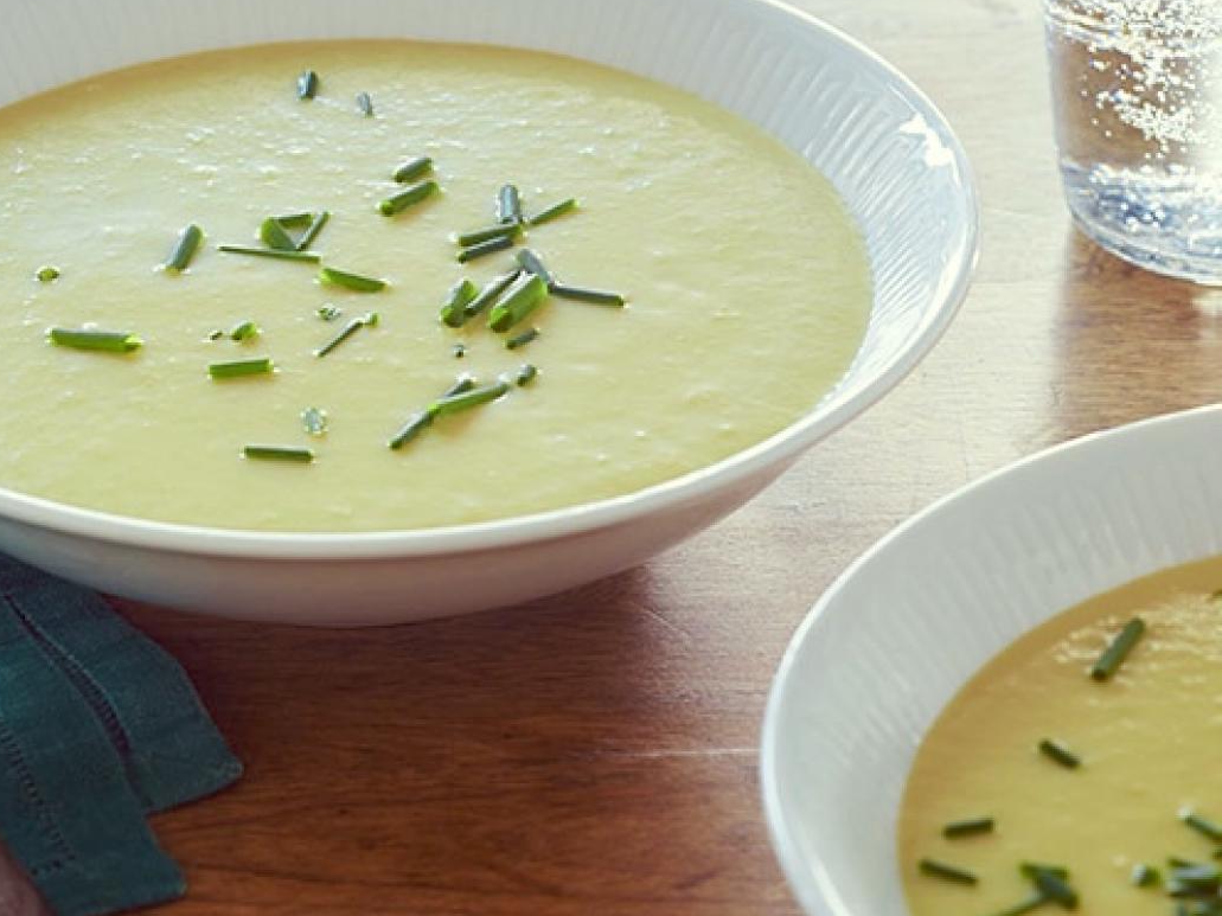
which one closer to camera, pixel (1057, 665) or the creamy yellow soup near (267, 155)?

It's pixel (1057, 665).

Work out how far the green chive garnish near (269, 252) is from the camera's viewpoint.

Estimated at 59.9 centimeters.

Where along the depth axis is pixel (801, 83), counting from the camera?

Around 64.6 centimeters.

